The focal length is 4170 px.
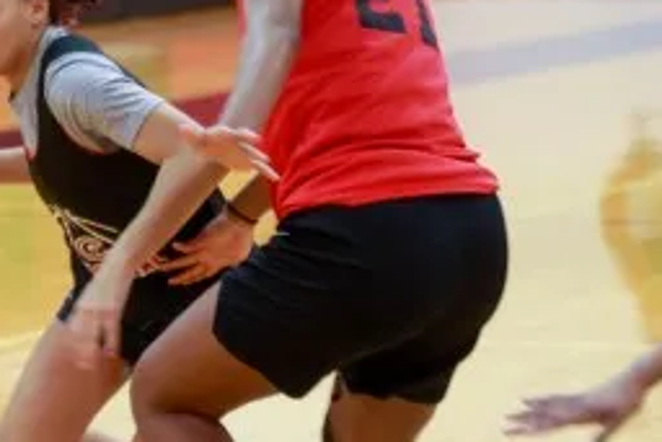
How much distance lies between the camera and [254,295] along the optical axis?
6832 millimetres

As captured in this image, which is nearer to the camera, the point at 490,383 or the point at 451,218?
the point at 451,218

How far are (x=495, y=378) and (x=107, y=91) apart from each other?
4.65 meters

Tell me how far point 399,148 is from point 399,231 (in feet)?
0.52

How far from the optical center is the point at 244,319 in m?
6.82

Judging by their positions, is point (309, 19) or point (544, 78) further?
point (544, 78)

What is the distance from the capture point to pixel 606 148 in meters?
19.2

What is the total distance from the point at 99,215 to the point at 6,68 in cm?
38

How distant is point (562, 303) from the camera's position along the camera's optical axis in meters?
13.8

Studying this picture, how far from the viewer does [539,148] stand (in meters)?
19.3

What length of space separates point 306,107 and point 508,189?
10.6 metres

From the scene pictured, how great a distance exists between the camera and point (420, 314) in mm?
6873

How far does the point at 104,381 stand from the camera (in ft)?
27.2

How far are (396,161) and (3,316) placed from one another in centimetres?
711

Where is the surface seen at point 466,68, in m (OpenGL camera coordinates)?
(0.79, 0.89, -24.36)

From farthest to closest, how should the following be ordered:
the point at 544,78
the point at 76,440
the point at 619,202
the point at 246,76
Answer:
the point at 544,78, the point at 619,202, the point at 76,440, the point at 246,76

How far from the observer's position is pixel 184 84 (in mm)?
23422

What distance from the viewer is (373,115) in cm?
691

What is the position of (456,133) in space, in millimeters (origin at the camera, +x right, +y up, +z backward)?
(213, 149, -7092)

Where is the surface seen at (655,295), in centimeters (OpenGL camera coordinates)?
(108, -25, -1385)

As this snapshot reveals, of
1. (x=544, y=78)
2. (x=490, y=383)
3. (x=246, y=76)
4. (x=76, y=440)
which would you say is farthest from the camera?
(x=544, y=78)

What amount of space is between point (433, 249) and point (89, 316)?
0.62 metres

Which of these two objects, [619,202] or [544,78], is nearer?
[619,202]
